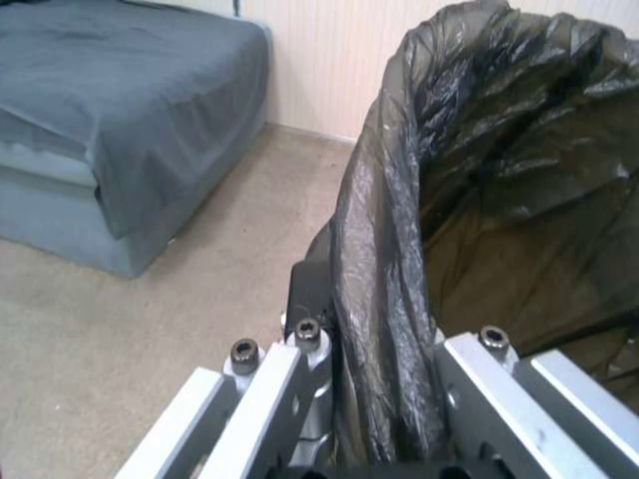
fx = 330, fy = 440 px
distance the surface at column 395, row 107 and the surface at column 180, row 163
Give it in inches. Digits only.
Answer:
24.4
Answer this for the image: the surface at column 180, row 163 closer to the camera than the surface at column 584, row 209? Answer yes or no.
Answer:
no
Guess how far the surface at column 395, row 107 is from the lens. Give it in inches. Digits only.
Answer:
5.2
